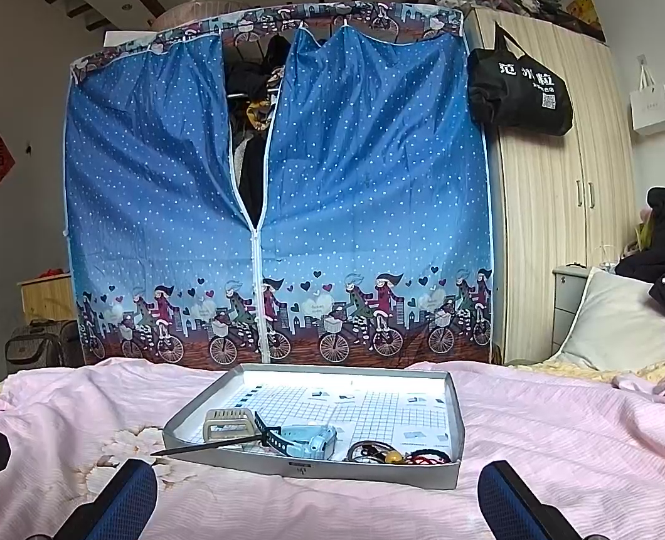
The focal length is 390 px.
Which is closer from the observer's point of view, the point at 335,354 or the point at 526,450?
the point at 526,450

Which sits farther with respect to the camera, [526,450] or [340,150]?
[340,150]

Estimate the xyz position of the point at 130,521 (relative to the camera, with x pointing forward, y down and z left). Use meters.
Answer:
(0.071, 0.060, 0.051)

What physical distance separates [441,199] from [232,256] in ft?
2.25

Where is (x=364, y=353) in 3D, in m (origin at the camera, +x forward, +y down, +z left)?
(1.215, 0.266, -0.102)

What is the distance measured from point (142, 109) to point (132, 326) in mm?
798

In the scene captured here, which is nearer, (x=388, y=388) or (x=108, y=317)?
(x=388, y=388)

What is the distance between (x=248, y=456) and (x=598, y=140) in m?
1.63

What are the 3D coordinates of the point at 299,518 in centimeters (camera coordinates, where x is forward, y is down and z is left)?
(29.0, 21.8, 2.8)

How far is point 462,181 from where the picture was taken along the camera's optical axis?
47.13 inches

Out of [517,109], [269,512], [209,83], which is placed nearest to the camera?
[269,512]

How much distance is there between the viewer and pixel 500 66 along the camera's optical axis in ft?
3.52

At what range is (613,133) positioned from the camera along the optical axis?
4.042 ft

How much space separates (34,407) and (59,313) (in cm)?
121.8

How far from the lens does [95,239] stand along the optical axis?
122.9 cm

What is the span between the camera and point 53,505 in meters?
0.25

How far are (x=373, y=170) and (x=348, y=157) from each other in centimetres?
9.4

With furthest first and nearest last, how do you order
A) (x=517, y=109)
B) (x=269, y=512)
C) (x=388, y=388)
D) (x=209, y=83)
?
(x=209, y=83), (x=517, y=109), (x=388, y=388), (x=269, y=512)

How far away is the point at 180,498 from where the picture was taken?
31.1 centimetres

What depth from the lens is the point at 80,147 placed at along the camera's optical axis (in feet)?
4.05

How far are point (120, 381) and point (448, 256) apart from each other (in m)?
0.99

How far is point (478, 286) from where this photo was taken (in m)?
1.25

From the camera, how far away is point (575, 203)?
124.3 cm
